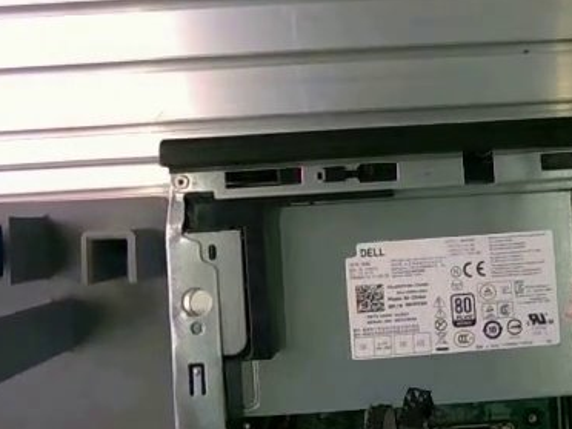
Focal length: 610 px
The scene depth at the spot at (31, 17) is 39.8 cm.
The scene depth at the spot at (543, 59) is 36.6 cm.
The scene depth at the spot at (243, 368) is 22.5 cm.
The scene depth at the spot at (219, 372) is 21.4 cm.
The scene depth at the spot at (406, 19) is 37.5 cm.
The scene depth at the spot at (403, 423) is 14.6 cm.
The spot at (369, 392) is at a depth of 22.2 cm.
